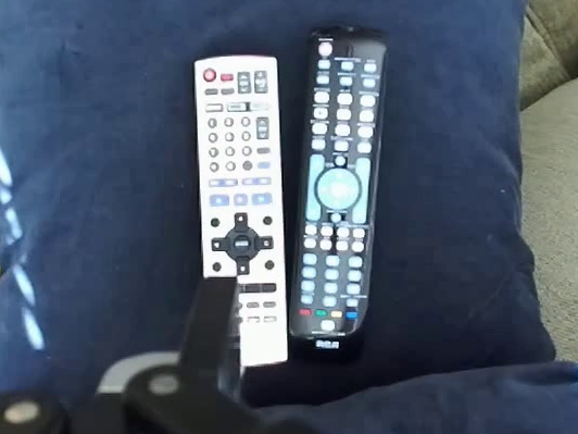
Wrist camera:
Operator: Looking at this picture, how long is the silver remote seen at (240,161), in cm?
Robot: About 19.1 centimetres
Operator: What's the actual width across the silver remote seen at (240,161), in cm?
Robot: About 5.0 centimetres
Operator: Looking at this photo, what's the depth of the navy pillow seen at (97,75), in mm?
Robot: About 498 millimetres
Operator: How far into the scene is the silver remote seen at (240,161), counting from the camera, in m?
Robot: About 0.483 metres
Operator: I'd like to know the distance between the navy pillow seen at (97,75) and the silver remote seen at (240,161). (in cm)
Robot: About 10.7 centimetres
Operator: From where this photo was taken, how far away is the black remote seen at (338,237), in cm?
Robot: About 48.1 centimetres
